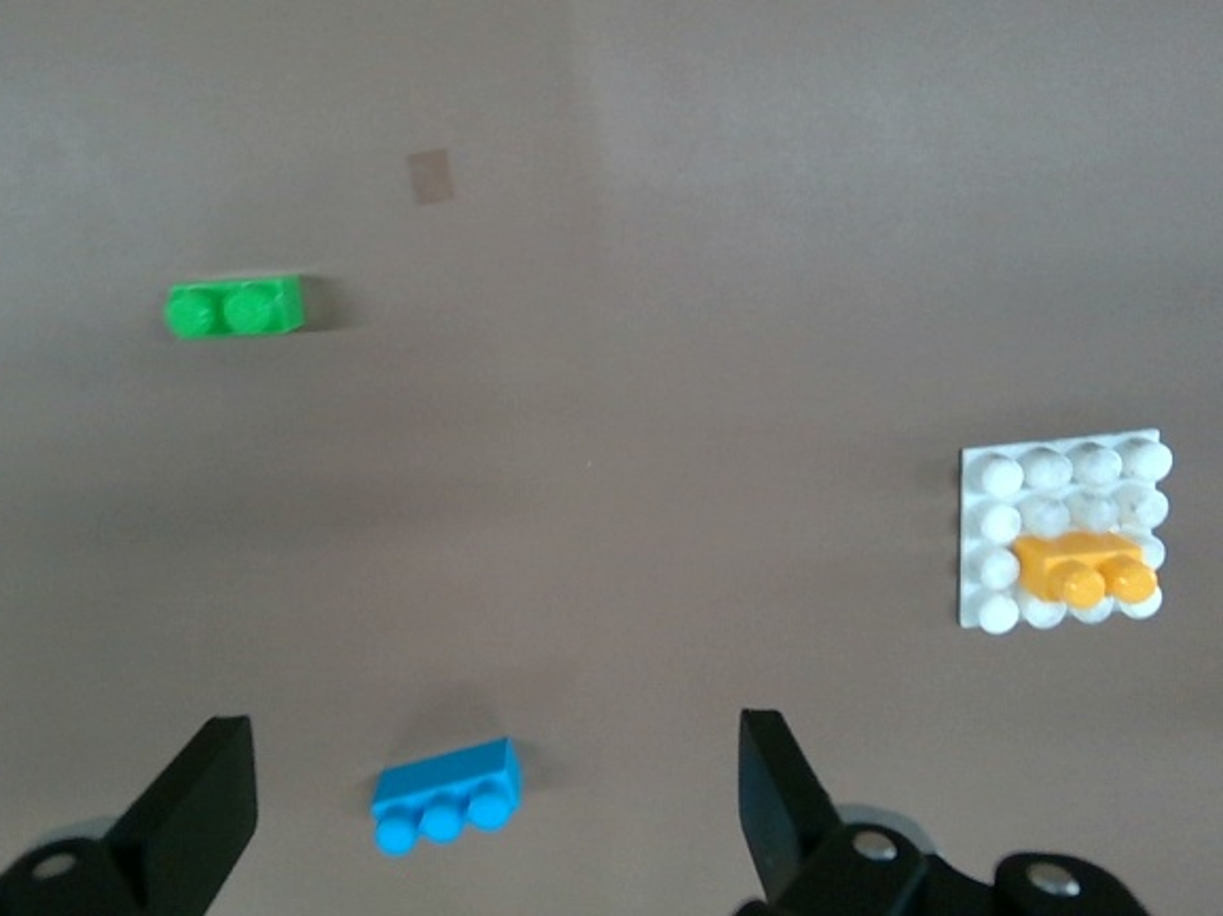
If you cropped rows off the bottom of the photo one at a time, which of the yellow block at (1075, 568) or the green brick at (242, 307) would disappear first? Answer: the yellow block
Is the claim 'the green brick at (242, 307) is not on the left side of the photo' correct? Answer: no
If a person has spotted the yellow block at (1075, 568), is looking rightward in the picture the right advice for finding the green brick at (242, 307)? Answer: no
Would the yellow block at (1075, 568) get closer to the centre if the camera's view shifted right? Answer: yes
